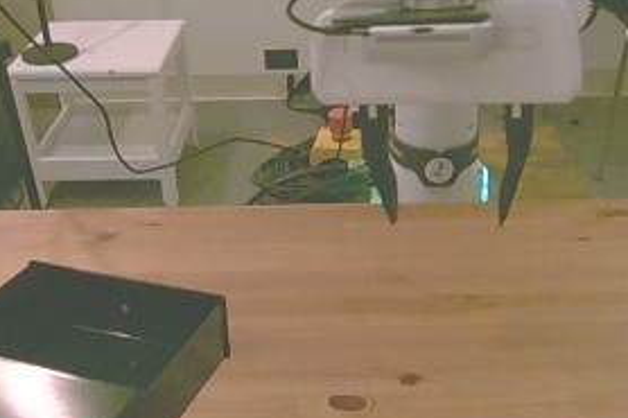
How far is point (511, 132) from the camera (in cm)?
65.1
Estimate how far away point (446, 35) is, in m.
0.633
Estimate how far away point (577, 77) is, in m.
0.615
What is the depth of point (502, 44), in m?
0.621
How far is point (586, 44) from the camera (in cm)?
60.5
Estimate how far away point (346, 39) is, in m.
0.654
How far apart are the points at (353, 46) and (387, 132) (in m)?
0.070
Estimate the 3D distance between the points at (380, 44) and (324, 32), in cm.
4.2
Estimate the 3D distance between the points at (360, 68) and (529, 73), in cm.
12.3
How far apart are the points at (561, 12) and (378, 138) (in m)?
0.162
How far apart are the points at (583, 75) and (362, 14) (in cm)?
16.0
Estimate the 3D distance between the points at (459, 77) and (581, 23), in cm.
9.0
